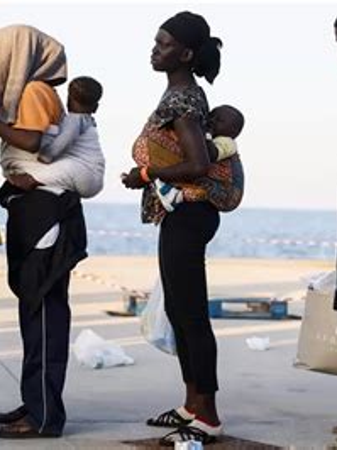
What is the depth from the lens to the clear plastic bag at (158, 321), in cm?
639.8
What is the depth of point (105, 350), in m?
8.297
